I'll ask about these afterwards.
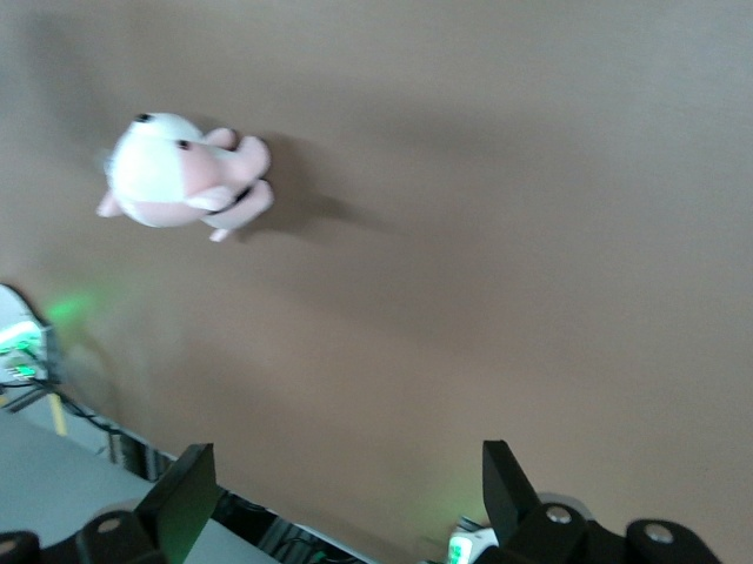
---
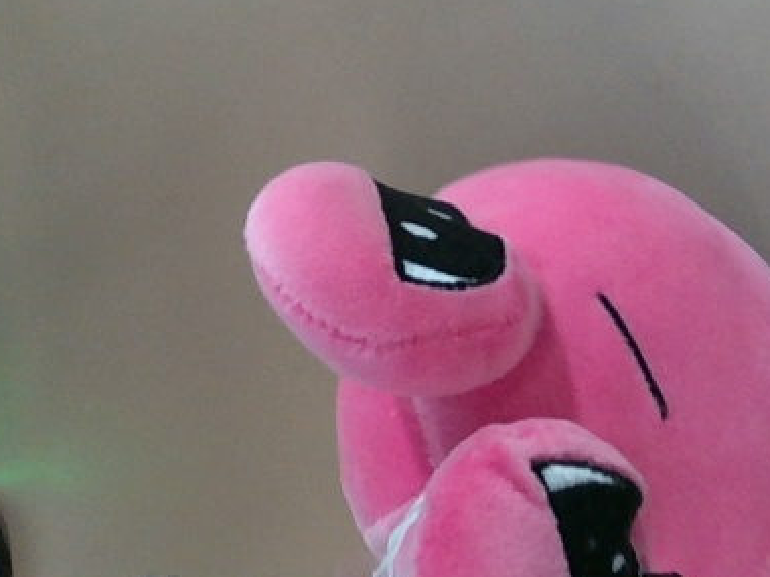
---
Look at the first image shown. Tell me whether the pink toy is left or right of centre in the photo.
left
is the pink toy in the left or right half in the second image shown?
right
